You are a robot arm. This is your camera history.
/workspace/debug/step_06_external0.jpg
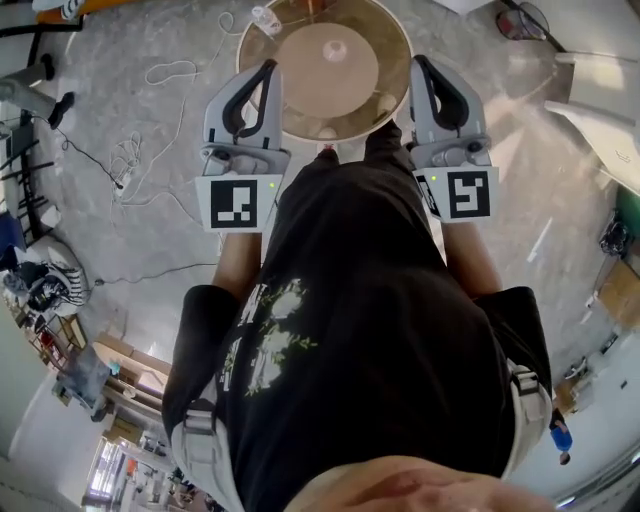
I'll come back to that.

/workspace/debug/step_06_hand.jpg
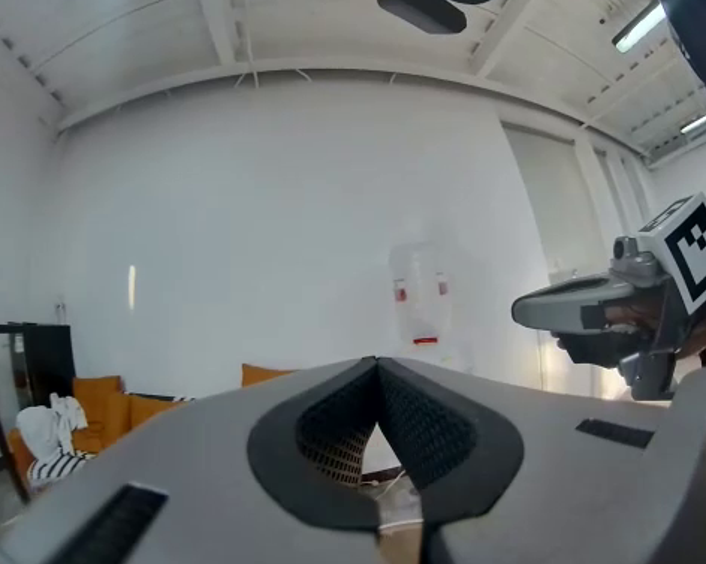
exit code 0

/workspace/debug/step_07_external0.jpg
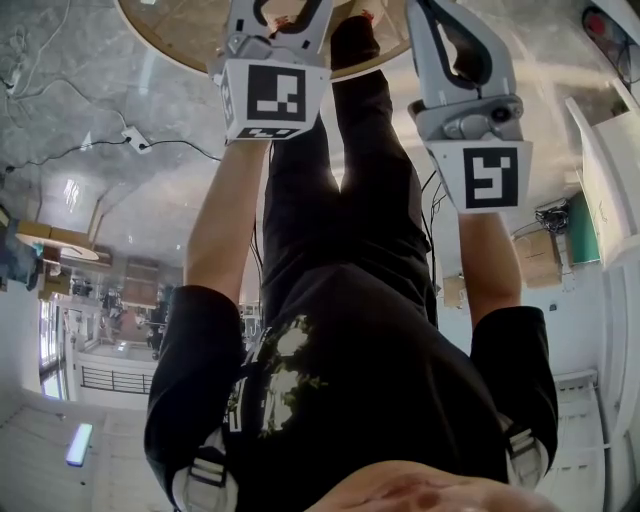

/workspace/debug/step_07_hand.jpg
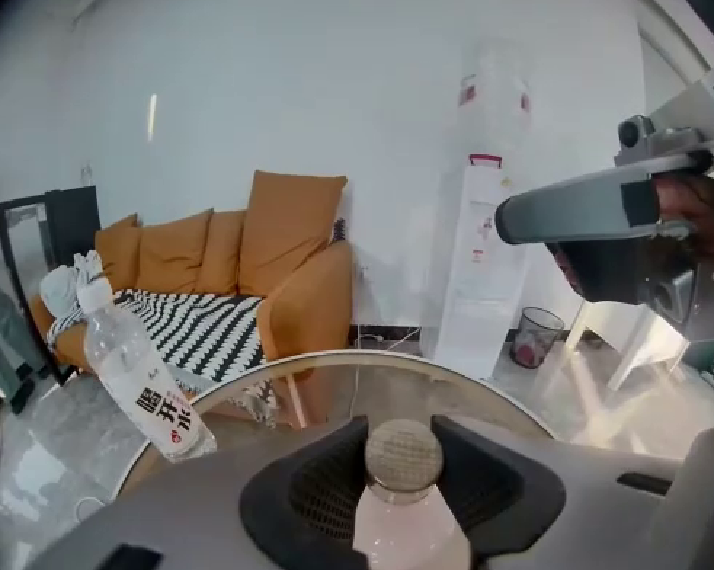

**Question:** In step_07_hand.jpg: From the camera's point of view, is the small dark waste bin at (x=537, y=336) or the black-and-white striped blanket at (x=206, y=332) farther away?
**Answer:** the small dark waste bin

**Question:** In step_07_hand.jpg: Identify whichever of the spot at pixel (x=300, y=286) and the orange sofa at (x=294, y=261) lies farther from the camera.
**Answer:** the orange sofa at (x=294, y=261)

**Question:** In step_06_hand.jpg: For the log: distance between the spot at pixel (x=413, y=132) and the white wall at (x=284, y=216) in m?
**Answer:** about 1.12 metres

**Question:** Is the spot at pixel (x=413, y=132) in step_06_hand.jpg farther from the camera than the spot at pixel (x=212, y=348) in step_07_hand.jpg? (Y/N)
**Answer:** Y

